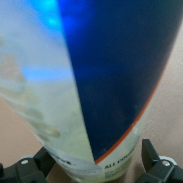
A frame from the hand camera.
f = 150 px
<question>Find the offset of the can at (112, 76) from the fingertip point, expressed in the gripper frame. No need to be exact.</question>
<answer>Approximately 1 cm to the right, 8 cm up and 8 cm back.</answer>
